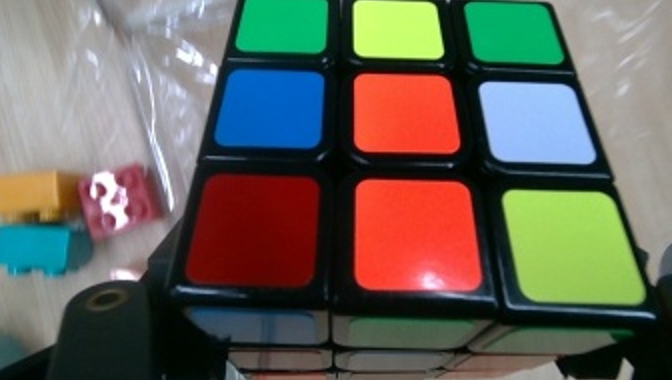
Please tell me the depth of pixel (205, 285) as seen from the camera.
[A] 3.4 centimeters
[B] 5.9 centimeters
B

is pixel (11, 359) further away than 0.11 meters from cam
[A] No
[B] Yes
B

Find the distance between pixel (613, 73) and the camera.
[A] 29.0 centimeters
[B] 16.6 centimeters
A

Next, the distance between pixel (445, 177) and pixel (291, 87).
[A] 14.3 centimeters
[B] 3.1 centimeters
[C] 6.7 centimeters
B

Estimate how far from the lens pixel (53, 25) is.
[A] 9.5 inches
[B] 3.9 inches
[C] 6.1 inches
A

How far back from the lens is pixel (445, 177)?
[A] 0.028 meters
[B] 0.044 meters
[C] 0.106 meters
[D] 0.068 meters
D

